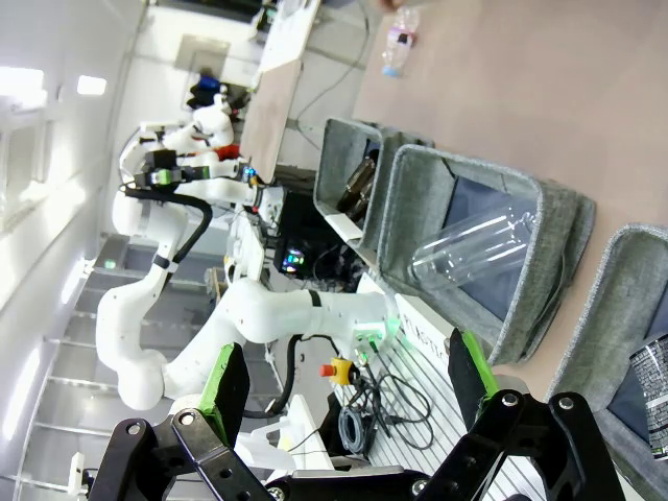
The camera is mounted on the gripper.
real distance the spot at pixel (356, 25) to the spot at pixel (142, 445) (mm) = 2469
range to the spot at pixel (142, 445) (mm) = 83
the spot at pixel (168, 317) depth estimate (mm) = 4326
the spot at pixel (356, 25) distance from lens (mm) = 2050
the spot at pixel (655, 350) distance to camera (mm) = 247
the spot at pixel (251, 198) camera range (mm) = 1893
